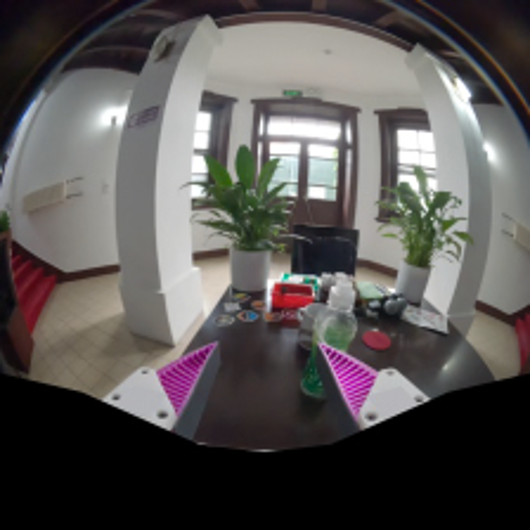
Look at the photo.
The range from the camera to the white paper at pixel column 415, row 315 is 0.60m.
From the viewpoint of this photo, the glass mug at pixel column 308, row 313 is 0.50m away.
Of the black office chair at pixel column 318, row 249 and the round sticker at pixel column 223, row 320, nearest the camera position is the round sticker.
